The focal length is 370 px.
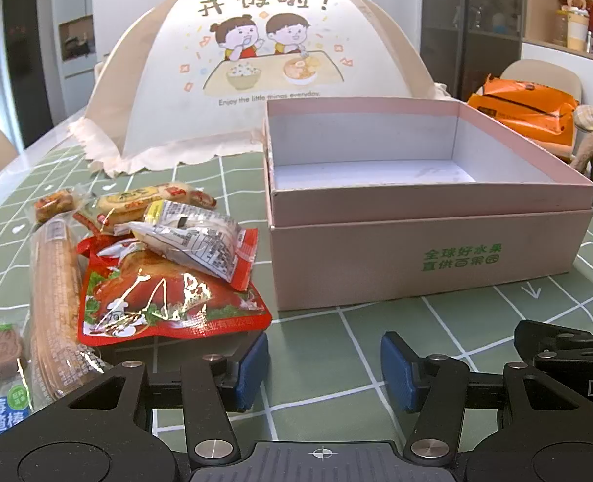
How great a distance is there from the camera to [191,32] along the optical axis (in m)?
0.403

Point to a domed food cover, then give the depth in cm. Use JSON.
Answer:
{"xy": [267, 67], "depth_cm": 41.6}

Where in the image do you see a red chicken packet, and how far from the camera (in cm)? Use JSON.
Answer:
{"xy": [163, 302], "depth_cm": 17.1}

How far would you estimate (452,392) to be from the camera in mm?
77

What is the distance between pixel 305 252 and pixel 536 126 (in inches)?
15.71

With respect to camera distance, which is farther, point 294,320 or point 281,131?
point 281,131

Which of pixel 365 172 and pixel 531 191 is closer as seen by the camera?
pixel 531 191

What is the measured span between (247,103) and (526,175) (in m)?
0.313

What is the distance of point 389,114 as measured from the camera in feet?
1.102

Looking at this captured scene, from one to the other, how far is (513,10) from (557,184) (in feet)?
5.472

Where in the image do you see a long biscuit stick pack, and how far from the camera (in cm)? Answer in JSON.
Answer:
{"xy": [53, 282], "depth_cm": 17.1}

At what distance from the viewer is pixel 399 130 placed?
1.130 ft

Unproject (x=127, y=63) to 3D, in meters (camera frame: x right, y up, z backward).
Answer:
(-0.344, 0.356, -0.620)

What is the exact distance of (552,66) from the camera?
37.94 inches

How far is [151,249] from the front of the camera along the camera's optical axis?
0.669 feet

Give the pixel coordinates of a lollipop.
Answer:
(0, 356)

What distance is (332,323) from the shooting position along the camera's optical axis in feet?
0.607

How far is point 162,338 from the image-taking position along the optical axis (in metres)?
0.179

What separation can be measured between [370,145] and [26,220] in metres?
0.365

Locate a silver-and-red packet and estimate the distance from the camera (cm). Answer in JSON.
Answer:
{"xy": [196, 243], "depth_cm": 20.1}

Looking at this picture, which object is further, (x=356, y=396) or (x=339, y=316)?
(x=339, y=316)

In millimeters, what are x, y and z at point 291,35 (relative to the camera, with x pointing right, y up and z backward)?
(-10, 265, -419)
